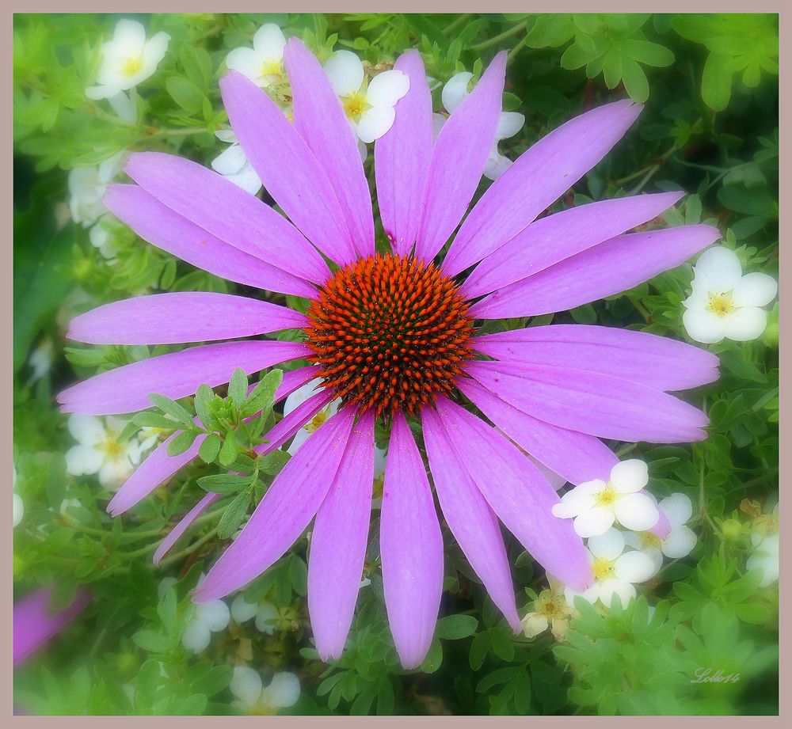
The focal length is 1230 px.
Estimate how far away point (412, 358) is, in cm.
23.2
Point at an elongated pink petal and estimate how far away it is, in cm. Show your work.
Location: (410, 549)
Endpoints: (401, 414), (415, 666)
Size in pixels = √((415 - 401)² + (666 - 414)²) = 252 px
Actual size ≈ 4.4 cm
Depth = focal length · actual size / size in pixels = 1230 · 4.4 / 252 = 21.5 cm
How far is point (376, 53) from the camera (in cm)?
24.1
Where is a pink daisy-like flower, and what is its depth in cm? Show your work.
Location: (406, 337)
Endpoints: (107, 204), (701, 437)
Size in pixels = √((701 - 107)² + (437 - 204)²) = 638 px
Actual size ≈ 11.8 cm
Depth = focal length · actual size / size in pixels = 1230 · 11.8 / 638 = 22.7 cm
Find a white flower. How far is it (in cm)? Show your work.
Location: (501, 132)
Endpoints: (447, 81), (511, 165)
Size in pixels = √((511 - 447)² + (165 - 81)²) = 106 px
Actual size ≈ 2.0 cm
Depth = focal length · actual size / size in pixels = 1230 · 2.0 / 106 = 23.2 cm
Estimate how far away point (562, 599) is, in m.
0.213
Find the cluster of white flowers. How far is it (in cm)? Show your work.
Location: (633, 534)
Endpoints: (608, 605), (638, 460)
Size in pixels = √((638 - 608)² + (605 - 460)²) = 148 px
Actual size ≈ 2.5 cm
Depth = focal length · actual size / size in pixels = 1230 · 2.5 / 148 = 20.8 cm
